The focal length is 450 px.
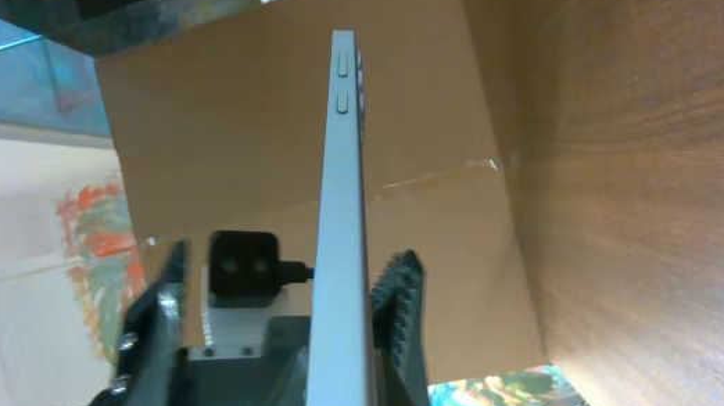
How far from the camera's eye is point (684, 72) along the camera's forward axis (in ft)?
1.039

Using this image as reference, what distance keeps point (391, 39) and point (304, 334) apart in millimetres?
744

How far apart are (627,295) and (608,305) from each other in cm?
5.7

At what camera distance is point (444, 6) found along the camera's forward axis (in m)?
0.850

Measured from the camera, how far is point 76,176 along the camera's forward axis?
203.7 cm

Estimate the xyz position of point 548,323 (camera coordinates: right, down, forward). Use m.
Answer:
(0.323, 0.210, 0.789)

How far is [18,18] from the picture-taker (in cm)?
80.3

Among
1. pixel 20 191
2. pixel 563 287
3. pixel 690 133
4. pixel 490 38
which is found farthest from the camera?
pixel 20 191

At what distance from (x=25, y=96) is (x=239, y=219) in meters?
0.721

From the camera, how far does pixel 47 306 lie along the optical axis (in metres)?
2.198

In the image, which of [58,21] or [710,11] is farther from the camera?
[58,21]

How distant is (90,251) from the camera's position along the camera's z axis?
2260 millimetres

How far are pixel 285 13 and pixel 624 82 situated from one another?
0.687 meters

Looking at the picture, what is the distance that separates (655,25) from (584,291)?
14.25 inches

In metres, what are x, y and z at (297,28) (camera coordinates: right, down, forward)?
(-0.129, -0.348, 0.891)

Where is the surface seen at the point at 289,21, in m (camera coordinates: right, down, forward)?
(-0.146, -0.363, 0.893)

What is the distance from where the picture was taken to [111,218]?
2258mm

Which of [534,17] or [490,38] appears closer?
[534,17]

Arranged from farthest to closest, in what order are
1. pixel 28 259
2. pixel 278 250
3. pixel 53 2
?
1. pixel 28 259
2. pixel 53 2
3. pixel 278 250

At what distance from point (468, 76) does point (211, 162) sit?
1.764ft

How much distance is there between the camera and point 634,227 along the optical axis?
432mm

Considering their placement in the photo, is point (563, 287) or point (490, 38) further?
point (490, 38)

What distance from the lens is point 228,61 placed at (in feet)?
2.993
